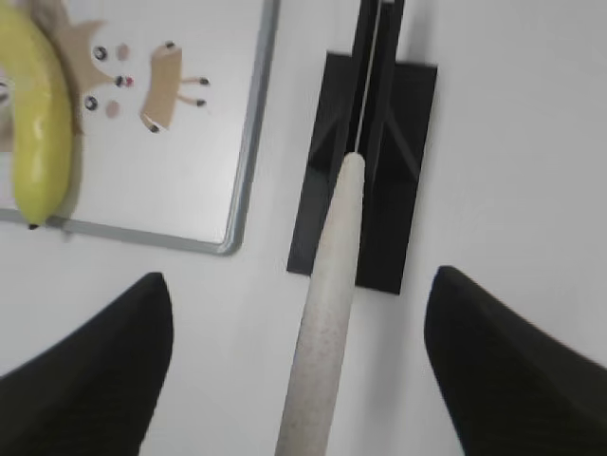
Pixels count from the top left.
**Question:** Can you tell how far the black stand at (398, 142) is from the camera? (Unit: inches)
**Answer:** 10.1 in

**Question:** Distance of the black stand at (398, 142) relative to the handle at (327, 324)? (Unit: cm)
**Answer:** 12.1 cm

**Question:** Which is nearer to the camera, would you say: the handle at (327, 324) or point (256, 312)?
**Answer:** The handle at (327, 324)

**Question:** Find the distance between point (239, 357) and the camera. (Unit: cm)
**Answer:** 32.2 cm

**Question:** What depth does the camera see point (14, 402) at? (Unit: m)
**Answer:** 0.067 m

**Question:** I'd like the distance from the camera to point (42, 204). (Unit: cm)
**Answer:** 32.1 cm

